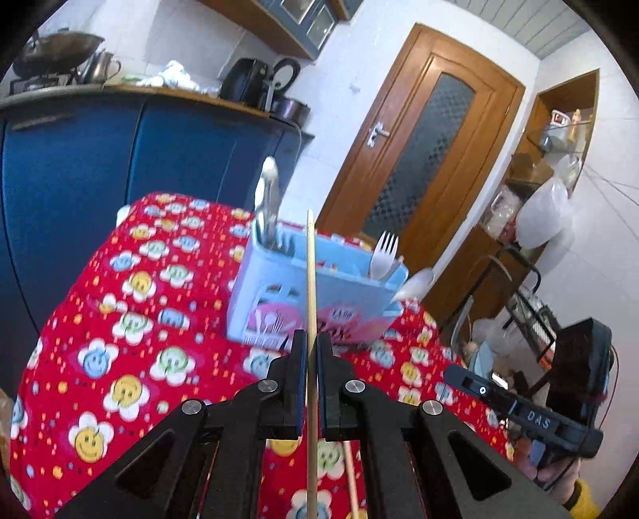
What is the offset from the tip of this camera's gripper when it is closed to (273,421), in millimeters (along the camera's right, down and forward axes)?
(-12, 11, -65)

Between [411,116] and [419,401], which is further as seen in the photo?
[411,116]

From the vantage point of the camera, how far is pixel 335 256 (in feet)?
0.910

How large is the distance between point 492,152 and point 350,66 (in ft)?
3.501

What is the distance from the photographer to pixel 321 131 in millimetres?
1431

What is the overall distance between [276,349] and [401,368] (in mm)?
169

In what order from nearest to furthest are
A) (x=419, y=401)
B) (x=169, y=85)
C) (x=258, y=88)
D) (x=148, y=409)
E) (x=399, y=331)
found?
(x=148, y=409) → (x=419, y=401) → (x=399, y=331) → (x=169, y=85) → (x=258, y=88)

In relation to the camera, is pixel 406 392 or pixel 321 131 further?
pixel 321 131

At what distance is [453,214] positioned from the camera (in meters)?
1.386

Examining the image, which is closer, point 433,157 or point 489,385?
point 489,385

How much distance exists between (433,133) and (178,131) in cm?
138.9

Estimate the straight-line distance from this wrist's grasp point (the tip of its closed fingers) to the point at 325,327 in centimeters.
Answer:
11.8

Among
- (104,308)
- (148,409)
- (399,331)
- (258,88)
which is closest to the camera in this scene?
(148,409)

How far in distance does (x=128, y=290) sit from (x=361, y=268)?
273 millimetres

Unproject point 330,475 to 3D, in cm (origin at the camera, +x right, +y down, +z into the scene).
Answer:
(1.4, 16.5, 15.1)

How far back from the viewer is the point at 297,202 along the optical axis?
1679 millimetres

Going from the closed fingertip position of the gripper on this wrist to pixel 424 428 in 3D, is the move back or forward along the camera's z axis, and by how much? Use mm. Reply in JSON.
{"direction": "back", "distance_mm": 72}

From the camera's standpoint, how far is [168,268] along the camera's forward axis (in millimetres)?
267

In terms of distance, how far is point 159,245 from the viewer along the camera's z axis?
0.951ft

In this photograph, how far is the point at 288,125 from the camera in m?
1.141

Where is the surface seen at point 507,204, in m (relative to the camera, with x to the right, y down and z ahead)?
(1.056, -0.379, 1.003)

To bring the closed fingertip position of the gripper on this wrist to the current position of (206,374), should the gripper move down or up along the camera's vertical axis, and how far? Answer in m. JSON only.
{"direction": "down", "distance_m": 0.053}

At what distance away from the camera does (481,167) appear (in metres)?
1.200

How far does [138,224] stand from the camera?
0.300 meters

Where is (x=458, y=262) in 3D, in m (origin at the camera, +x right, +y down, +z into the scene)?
(0.875, -0.070, 1.316)

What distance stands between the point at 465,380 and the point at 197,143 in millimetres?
880

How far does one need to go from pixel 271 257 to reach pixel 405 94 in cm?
157.5
